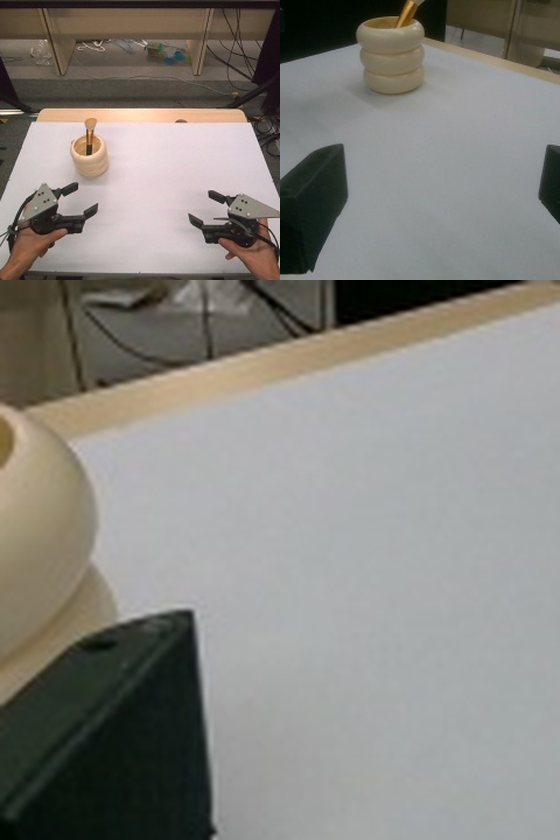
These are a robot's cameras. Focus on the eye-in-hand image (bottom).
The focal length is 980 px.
the spot at (503, 711)-the spot at (146, 580) closer to camera: spot at (503, 711)
viewer distance to the spot at (358, 792) (centimeters): 27
excess range of the spot at (246, 765) relative to the spot at (70, 674) (centimeters): 20
the spot at (413, 535) depth value (centimeters): 39
the spot at (242, 413) camera depth (centimeters): 49
d(the spot at (246, 765), the spot at (242, 413)) (centimeters): 24
